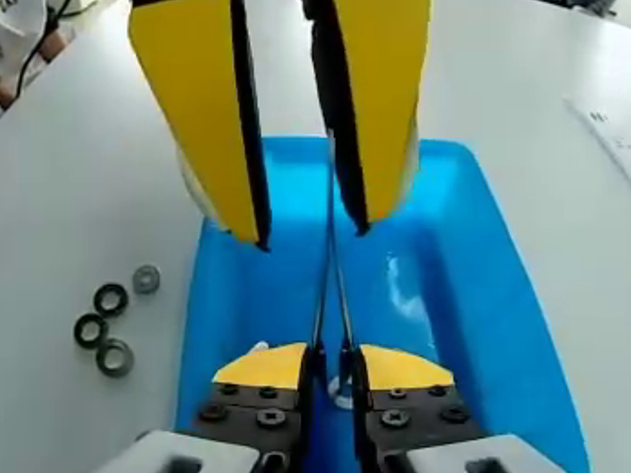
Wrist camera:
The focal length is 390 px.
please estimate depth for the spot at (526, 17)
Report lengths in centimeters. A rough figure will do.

It's 50 cm away.

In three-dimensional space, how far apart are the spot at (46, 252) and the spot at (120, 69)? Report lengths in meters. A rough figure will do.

Around 0.22 m.

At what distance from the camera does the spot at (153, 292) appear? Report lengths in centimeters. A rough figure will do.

The depth is 18 cm.

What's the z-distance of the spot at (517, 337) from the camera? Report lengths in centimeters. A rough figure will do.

12 cm, roughly.

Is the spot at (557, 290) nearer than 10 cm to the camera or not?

no

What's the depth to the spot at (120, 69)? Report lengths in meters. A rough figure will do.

Around 0.31 m.

